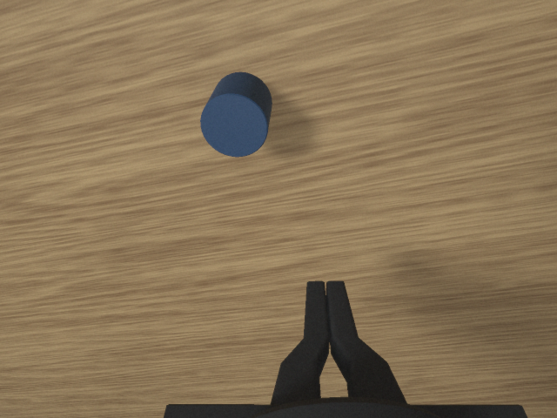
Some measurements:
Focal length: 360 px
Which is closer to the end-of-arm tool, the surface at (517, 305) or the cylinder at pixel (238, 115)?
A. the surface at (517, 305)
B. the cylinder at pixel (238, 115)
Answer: B. the cylinder at pixel (238, 115)
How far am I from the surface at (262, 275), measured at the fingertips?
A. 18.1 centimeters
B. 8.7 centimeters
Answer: B. 8.7 centimeters
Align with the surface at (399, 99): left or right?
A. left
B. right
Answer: B. right
